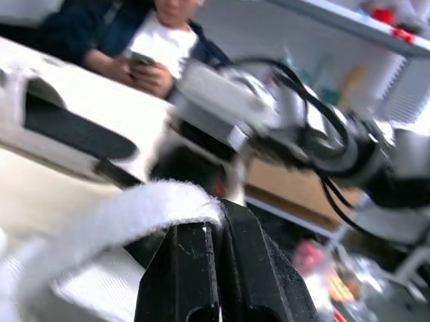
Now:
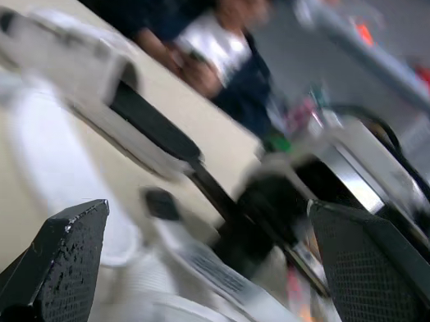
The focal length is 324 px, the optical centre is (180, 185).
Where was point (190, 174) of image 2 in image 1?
[94, 169]
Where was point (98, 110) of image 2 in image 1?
[17, 134]
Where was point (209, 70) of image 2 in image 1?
[160, 70]
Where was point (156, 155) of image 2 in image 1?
[85, 161]
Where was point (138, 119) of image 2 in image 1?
[61, 132]
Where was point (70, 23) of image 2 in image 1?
out of view
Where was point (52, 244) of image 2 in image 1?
on the gripper
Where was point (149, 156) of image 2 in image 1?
[79, 164]
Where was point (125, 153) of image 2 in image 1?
[56, 168]
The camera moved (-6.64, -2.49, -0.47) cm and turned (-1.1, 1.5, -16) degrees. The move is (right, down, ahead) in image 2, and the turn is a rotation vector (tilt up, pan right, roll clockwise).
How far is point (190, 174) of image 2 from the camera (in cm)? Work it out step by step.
Match in image 1: (94, 169)
Lens distortion: small
With the camera's turn undone = (94, 169) rotated by (1.1, -1.5, 16) degrees = (94, 138)
Parallax in x = 94 − 190 = -96 px
Pixels from centre = 94 − 180 = -86 px
Depth = (focal length × move right − pixels from centre × move ahead) ÷ parallax = (324 × (-6.64) − (-86) × (-0.47)) ÷ (-96) = (-2151.36 − 40.42) ÷ (-96) = -2191.78 ÷ (-96) = 22.8 cm
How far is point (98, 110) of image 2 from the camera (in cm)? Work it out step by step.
Match in image 1: (17, 134)
Lens distortion: small
With the camera's turn undone = (17, 134) rotated by (1.1, -1.5, 16) degrees = (27, 82)
Parallax in x = 27 − 98 = -71 px
Pixels from centre = 27 − 180 = -153 px
Depth = (focal length × move right − pixels from centre × move ahead) ÷ parallax = (324 × (-6.64) − (-153) × (-0.47)) ÷ (-71) = (-2151.36 − 71.91) ÷ (-71) = -2223.27 ÷ (-71) = 31.3 cm
